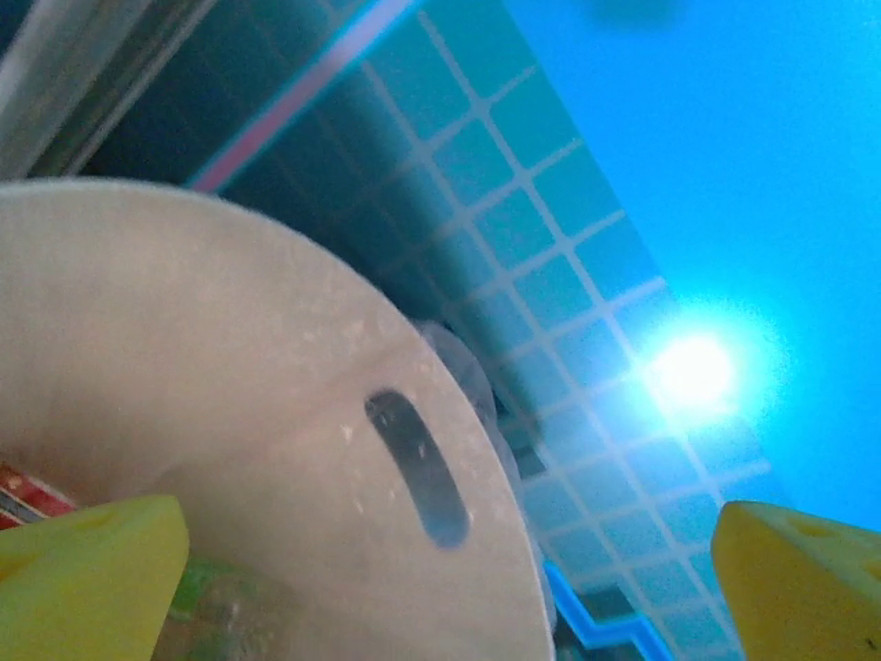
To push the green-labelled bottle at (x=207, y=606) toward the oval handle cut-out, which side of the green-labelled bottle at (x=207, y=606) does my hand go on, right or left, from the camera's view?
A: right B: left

B

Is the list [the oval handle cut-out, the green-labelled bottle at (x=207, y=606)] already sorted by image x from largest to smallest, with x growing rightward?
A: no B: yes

B

